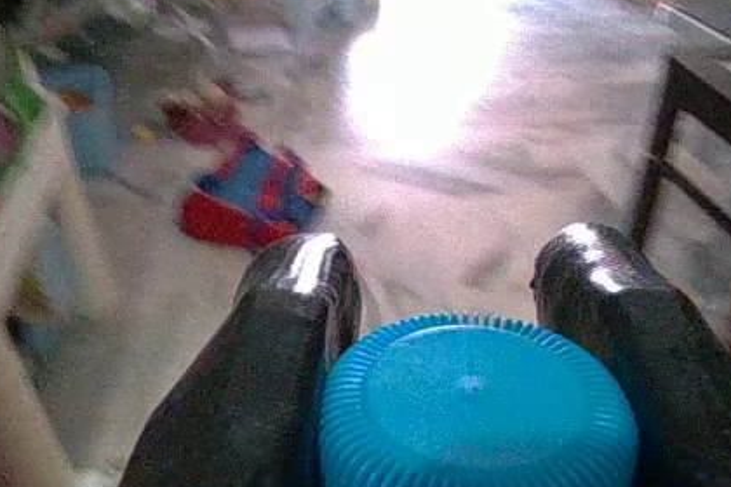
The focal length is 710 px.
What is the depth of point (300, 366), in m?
0.065
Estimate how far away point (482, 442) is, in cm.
6.1
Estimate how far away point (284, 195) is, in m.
1.401
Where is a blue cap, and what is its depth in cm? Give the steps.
Pixel: (474, 461)
Edge pixels: (321, 477), (632, 477)
Apparent size = 632 − 321 = 311 px
Physical size ≈ 2.7 cm
Distance = focal length × physical size ÷ apparent size = 710 × 2.7 ÷ 311 = 6.2 cm
